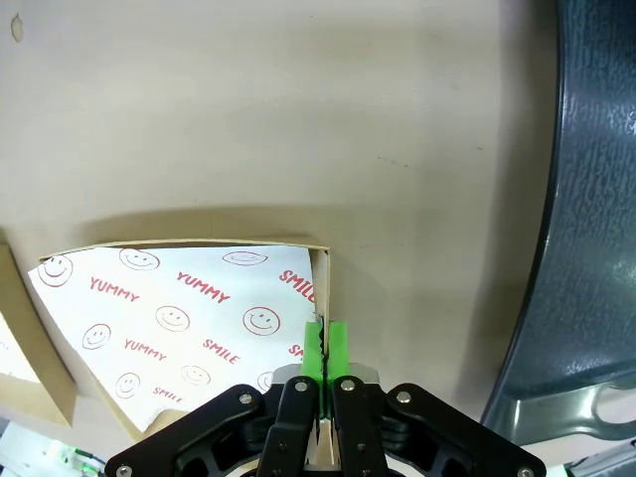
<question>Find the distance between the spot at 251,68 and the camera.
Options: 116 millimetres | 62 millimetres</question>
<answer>116 millimetres</answer>
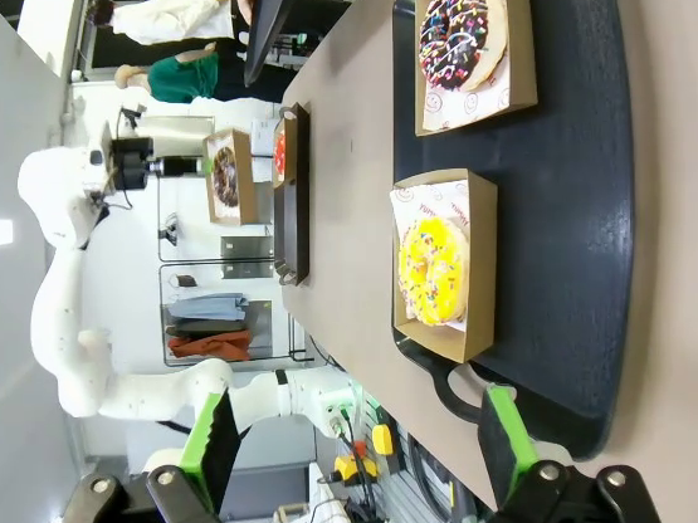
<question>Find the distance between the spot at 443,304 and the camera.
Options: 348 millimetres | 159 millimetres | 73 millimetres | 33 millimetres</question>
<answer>348 millimetres</answer>
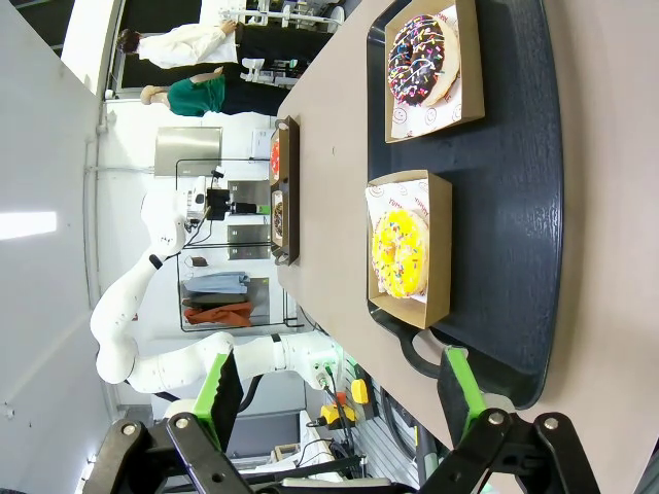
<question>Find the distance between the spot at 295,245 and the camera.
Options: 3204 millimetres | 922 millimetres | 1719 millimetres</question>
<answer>922 millimetres</answer>
